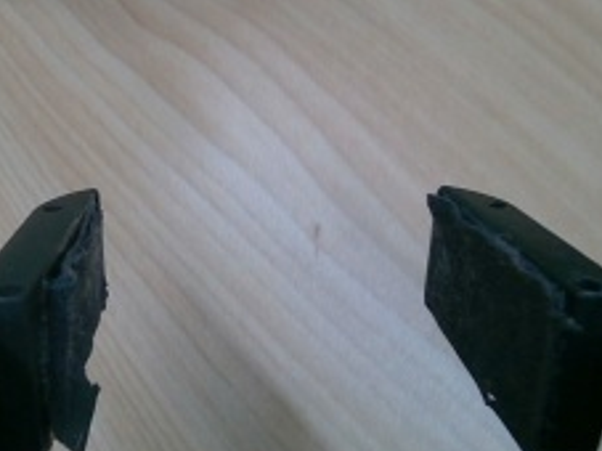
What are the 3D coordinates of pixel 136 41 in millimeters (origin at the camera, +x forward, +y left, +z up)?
(187, 56, 63)

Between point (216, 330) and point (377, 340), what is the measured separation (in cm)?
4.3

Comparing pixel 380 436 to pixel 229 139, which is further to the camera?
pixel 229 139

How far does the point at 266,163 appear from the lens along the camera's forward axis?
176 mm

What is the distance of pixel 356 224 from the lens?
0.173 meters

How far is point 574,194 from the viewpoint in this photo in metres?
0.194

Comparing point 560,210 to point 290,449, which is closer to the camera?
point 290,449

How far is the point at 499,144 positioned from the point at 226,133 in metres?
0.089

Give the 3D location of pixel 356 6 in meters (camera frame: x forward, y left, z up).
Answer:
(0.212, -0.020, 0.080)

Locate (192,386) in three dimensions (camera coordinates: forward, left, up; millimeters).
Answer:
(145, 28, -40)

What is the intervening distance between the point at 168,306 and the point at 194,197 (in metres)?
0.033

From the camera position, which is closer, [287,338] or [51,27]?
[287,338]

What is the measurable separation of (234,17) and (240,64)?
2.2cm

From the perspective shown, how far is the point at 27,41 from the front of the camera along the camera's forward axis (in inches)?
7.01

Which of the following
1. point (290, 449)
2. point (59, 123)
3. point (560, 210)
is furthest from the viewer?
point (560, 210)

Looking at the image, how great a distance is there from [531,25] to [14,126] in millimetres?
188

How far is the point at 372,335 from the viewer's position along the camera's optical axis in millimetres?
160

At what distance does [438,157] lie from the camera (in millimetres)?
189

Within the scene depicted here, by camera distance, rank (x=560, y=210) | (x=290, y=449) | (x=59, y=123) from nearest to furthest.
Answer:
(x=290, y=449)
(x=59, y=123)
(x=560, y=210)

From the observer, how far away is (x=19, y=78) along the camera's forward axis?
0.172 m

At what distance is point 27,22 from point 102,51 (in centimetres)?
2.9

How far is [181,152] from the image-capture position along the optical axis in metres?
0.172

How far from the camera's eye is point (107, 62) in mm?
181
